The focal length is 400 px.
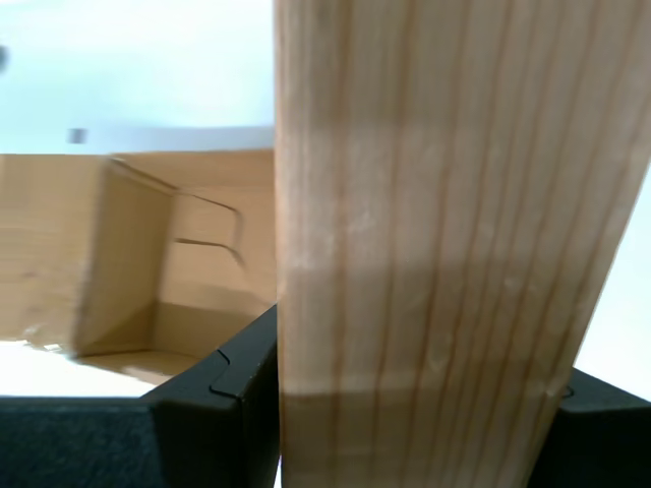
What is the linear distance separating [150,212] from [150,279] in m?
0.075

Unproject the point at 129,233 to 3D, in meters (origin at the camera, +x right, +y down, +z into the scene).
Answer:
(-0.212, -0.016, 0.413)

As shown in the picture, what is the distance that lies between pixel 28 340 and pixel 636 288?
51.2 cm

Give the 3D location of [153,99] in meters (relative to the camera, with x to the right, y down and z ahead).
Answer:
(-0.237, -0.198, 0.521)

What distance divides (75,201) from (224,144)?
17.2 centimetres

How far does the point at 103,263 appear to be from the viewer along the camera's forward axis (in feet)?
1.266

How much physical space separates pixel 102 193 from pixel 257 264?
165 millimetres

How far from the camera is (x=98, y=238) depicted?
37.8 cm

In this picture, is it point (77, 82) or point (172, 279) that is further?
point (77, 82)

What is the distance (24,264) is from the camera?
1.127 feet

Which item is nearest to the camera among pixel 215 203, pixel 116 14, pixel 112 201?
pixel 112 201

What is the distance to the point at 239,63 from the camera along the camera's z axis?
0.482m

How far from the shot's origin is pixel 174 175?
42.3 centimetres

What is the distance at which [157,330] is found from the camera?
0.454 m

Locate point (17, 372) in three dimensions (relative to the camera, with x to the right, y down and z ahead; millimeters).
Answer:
(-419, 166, 523)

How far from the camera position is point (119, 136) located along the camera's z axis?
1.741ft

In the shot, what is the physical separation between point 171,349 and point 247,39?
382mm

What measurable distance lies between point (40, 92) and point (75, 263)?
1.334 ft

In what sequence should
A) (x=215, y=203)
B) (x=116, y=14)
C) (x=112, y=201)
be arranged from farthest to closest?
(x=116, y=14), (x=215, y=203), (x=112, y=201)

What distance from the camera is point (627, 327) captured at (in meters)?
0.314

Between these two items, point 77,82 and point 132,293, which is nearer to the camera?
point 132,293

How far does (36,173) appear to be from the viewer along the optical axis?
0.352 metres

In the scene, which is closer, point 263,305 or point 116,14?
point 263,305
